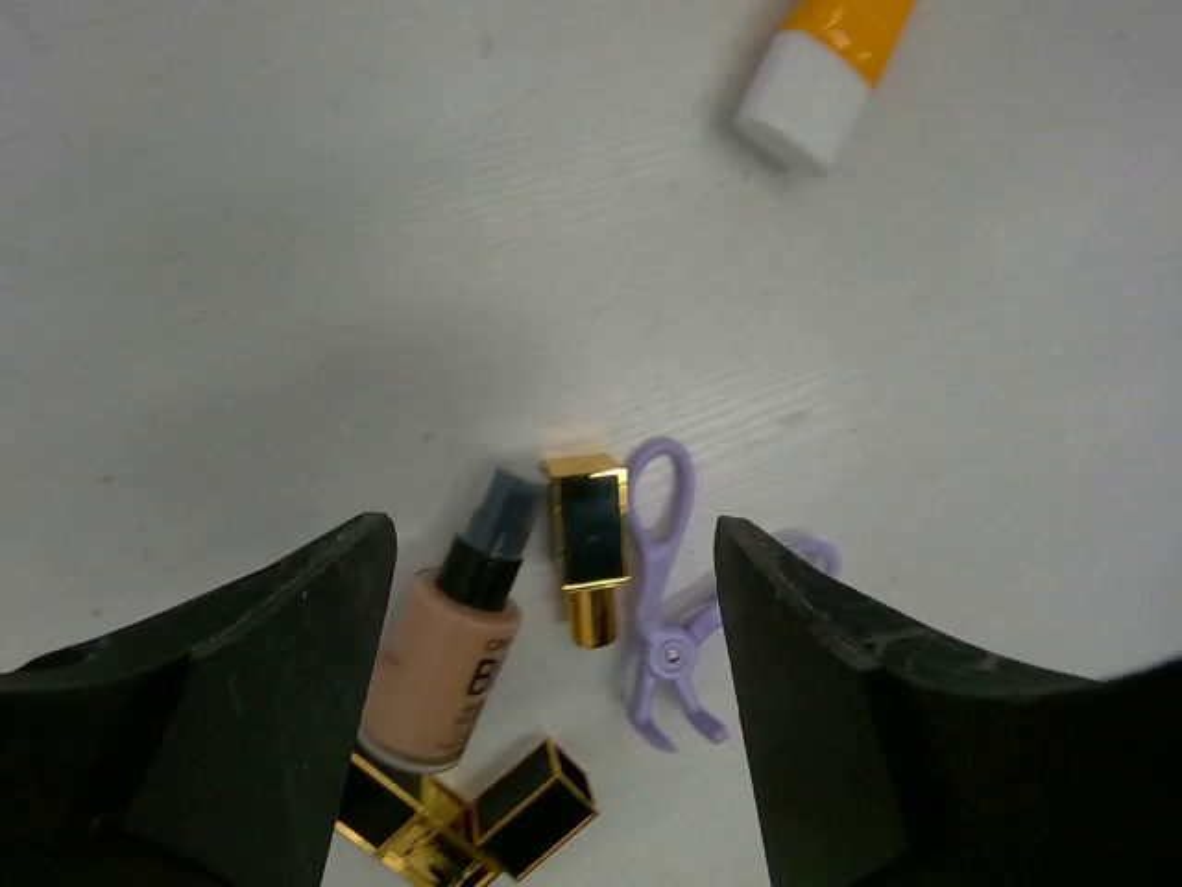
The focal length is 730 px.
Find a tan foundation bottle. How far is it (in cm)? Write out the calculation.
Location: (446, 647)
Opposite edges: (392, 766), (520, 477)
Span in the image = √((520 - 392)² + (766 - 477)²) = 316 px
Real span ≈ 9.5 cm
Depth = focal length × real span / span in the image = 730 × 9.5 / 316 = 21.9 cm
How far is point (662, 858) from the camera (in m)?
0.281
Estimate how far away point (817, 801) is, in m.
0.088
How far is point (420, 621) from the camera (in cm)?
21.2
